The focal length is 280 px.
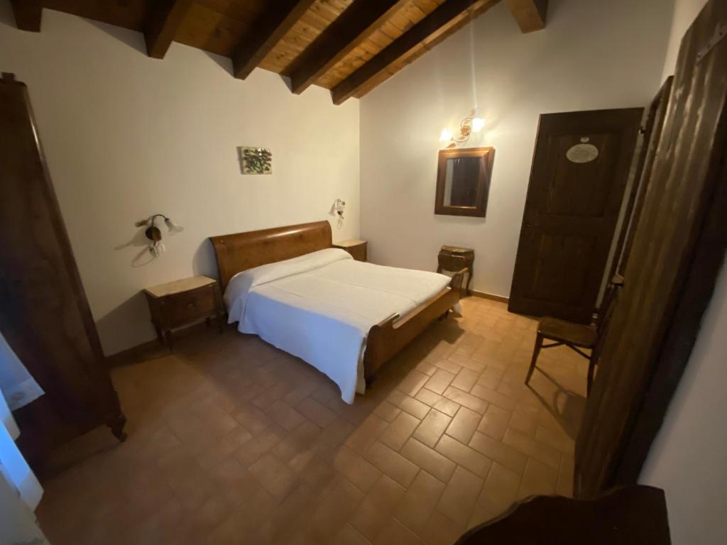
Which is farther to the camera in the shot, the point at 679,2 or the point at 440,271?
the point at 440,271

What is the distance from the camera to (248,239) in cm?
304

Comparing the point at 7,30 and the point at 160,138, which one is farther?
the point at 160,138

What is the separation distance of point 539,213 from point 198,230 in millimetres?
3390

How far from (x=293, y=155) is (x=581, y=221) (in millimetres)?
3132

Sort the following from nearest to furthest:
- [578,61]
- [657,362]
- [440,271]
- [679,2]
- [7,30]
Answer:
[657,362] → [7,30] → [679,2] → [578,61] → [440,271]

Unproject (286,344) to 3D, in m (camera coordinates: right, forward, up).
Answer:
(-0.65, 2.39, -0.60)

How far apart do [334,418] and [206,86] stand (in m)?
3.00

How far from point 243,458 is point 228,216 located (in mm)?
2226

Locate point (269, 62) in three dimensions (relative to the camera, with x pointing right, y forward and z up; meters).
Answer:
(-0.95, 2.87, 2.11)

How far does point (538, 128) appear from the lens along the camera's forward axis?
8.98 ft

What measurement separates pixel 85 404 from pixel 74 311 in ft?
1.77

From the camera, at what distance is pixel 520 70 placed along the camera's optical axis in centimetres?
294

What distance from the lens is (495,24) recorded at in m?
2.98

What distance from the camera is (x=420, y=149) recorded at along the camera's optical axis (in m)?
3.75

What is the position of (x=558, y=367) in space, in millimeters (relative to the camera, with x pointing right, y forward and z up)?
(1587, 2320, -772)

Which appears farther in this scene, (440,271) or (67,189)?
(440,271)

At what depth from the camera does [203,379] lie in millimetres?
2221

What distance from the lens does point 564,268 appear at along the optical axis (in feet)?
9.56

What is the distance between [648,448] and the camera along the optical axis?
846 millimetres

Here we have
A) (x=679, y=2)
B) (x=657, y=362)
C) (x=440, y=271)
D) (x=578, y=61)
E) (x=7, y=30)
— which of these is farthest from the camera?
(x=440, y=271)

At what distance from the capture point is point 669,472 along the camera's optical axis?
73cm

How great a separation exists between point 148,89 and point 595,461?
3.63 meters
